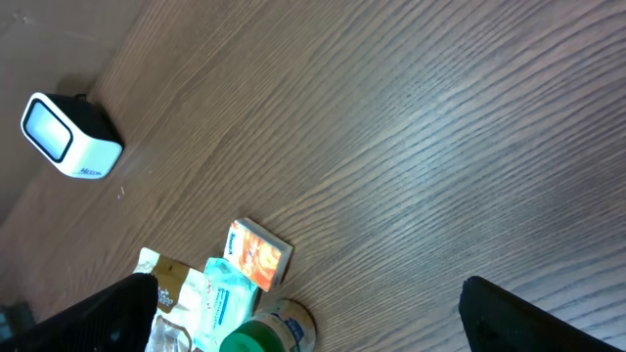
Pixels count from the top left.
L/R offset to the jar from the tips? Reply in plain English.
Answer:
The side offset from the fingertips to the jar works out to 3.1 centimetres left.
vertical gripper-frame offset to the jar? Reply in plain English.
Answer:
Looking through the wrist camera, the vertical separation between the gripper's forward line and the jar is 19.5 centimetres down.
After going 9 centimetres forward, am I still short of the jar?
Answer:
Yes.
